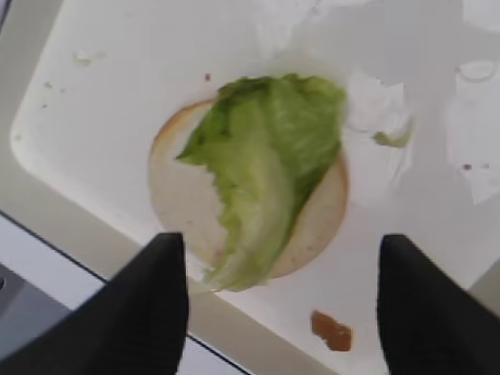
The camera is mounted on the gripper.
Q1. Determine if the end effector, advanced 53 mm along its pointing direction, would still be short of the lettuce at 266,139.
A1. Yes.

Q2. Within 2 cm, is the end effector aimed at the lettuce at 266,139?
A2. Yes.

